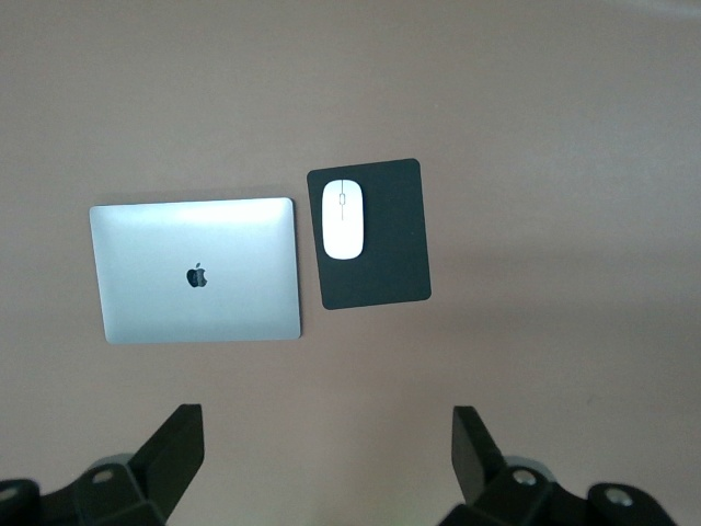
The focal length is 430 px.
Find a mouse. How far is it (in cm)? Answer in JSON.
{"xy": [342, 199], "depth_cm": 61.3}
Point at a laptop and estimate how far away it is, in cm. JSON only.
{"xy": [203, 271], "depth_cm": 63.4}
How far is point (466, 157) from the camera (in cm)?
60.9
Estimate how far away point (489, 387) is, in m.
0.659
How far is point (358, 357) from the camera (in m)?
0.656
